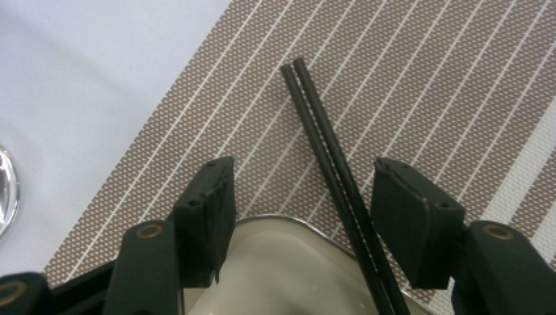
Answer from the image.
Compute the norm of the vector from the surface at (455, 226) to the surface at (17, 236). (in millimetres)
Around 179 millimetres.

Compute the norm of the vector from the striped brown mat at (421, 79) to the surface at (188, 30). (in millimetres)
Around 114 millimetres.

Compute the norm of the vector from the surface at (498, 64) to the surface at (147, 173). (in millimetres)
Around 172 millimetres.

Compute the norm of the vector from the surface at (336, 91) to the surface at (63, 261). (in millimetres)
Around 150 millimetres.

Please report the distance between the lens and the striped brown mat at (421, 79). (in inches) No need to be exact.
It's 5 inches away.

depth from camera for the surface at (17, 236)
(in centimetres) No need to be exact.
I'd estimate 13 centimetres.

